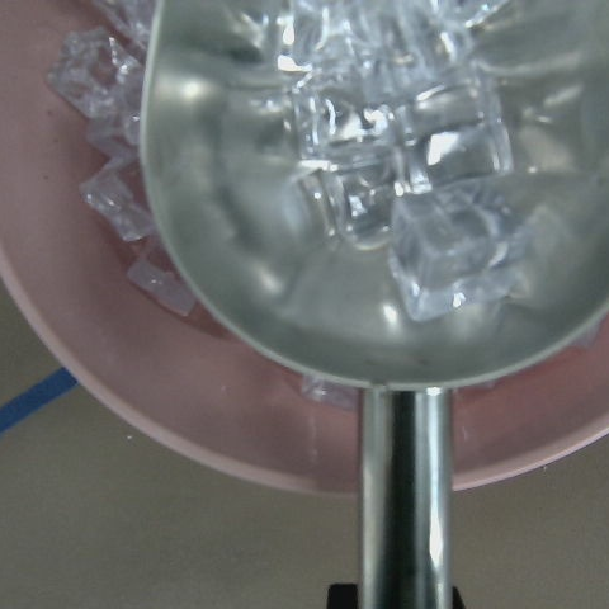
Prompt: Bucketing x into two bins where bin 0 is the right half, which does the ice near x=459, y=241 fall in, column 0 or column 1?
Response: Column 0.

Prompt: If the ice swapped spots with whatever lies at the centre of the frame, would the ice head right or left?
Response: Left.

